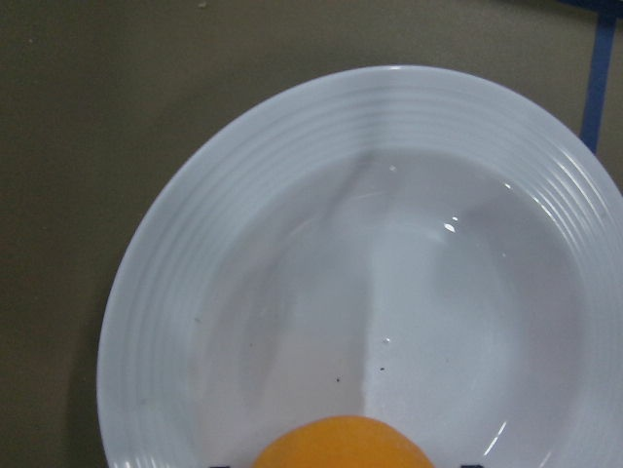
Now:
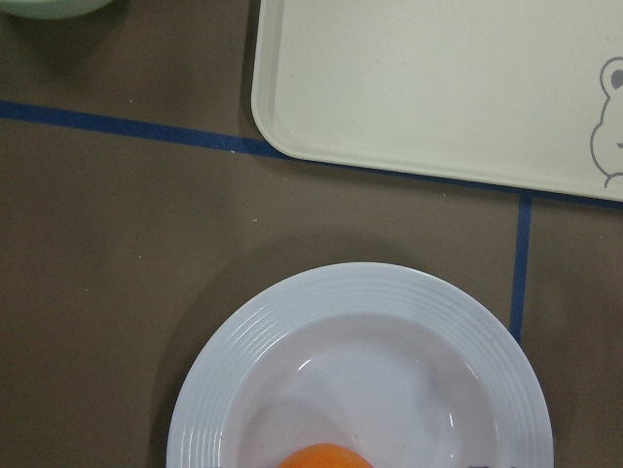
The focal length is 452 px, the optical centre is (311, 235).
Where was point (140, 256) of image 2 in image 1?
[31, 41]
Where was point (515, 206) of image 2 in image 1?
[591, 24]
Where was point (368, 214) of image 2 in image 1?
[372, 15]
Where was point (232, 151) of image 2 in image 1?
out of view
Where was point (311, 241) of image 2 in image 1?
[285, 45]
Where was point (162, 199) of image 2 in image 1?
out of view
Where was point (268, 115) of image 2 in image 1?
out of view
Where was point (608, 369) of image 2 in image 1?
out of view
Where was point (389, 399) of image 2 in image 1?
[384, 282]
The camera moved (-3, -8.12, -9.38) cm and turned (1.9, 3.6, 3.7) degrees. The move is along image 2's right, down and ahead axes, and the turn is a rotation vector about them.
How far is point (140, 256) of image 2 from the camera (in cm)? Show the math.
Match in image 1: (31, 41)
Lens distortion: small
Corrected for the turn = (31, 41) rotated by (-1.9, -3.6, -3.7) degrees = (-18, 70)
Disparity in y = 70 − 256 = -186 px
Pixels from centre = 70 − 235 = -165 px
Depth = (focal length × move down − pixels from centre × move ahead) / disparity = (452 × (-8.12) − (-165) × (-9.38)) / (-186) = (-3670.24 − 1547.7) / (-186) = -5217.94 / (-186) = 28.1 cm
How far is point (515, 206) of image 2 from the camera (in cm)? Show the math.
Match in image 1: (591, 24)
Lens distortion: small
Corrected for the turn = (591, 24) rotated by (-1.9, -3.6, -3.7) degrees = (537, 33)
Disparity in y = 33 − 206 = -173 px
Pixels from centre = 33 − 235 = -202 px
Depth = (focal length × move down − pixels from centre × move ahead) / disparity = (452 × (-8.12) − (-202) × (-9.38)) / (-173) = (-3670.24 − 1894.76) / (-173) = -5565 / (-173) = 32.2 cm
